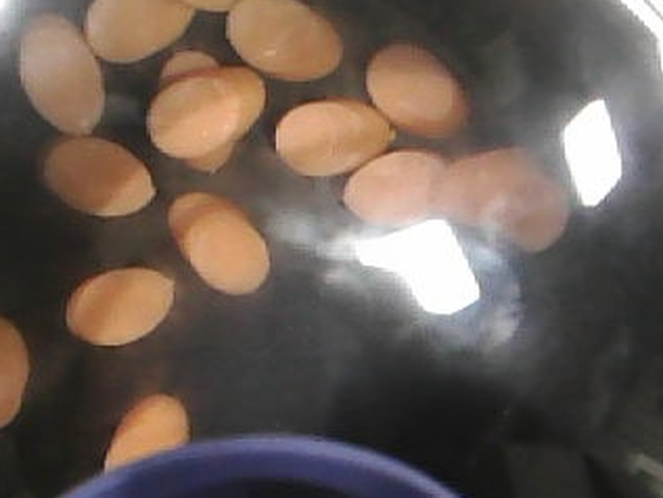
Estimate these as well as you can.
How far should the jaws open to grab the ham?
1.9 cm.
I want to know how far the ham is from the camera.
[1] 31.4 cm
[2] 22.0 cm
[2]
